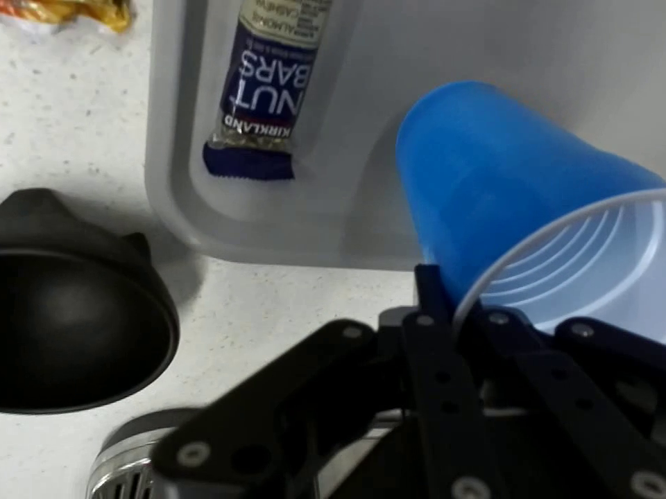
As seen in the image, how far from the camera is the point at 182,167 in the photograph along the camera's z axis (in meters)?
0.25

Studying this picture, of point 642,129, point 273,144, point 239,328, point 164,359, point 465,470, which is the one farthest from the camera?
point 239,328

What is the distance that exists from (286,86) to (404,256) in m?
0.14

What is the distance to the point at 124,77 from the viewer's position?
224mm

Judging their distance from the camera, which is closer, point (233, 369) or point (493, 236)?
point (493, 236)

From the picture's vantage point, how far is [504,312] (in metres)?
0.13

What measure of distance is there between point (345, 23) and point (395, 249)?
144 millimetres

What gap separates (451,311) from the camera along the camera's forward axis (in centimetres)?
14.2

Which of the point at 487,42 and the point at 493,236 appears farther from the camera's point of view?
the point at 487,42

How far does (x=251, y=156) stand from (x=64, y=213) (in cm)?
9.1

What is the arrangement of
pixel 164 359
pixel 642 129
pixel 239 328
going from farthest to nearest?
pixel 239 328
pixel 642 129
pixel 164 359

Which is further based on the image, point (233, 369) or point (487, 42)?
point (233, 369)

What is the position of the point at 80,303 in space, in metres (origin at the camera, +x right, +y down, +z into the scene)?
(-0.143, 0.030, 0.291)

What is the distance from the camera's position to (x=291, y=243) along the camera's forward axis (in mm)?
296

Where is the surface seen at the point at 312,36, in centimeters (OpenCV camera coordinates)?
(-0.8, -8.8, 20.7)

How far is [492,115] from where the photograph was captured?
0.18 metres

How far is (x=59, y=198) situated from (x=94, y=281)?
0.168 ft

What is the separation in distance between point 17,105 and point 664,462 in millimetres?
256

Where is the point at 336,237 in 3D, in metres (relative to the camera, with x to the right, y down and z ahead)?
(0.002, -0.007, 0.308)

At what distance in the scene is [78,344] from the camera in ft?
0.97

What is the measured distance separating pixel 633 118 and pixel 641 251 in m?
0.16

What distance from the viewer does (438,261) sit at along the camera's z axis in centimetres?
16.0

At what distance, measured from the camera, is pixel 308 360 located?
110mm
